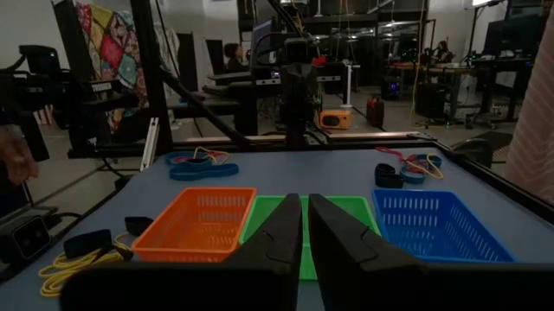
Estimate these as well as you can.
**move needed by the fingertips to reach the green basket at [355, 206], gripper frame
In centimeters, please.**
About 9.3 cm to the right, 14.2 cm down and 24.3 cm forward.

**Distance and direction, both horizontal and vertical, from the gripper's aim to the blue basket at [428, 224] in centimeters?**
20.1 cm to the right and 17.4 cm down.

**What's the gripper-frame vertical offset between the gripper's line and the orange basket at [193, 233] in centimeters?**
Around 19.3 cm down, I think.

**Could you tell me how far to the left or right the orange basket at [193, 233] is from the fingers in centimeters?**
From here, 13.7 cm to the left.

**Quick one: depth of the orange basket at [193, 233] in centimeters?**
41.2 cm from the camera.

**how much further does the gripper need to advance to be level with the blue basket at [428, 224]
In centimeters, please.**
About 24.6 cm, forward only.

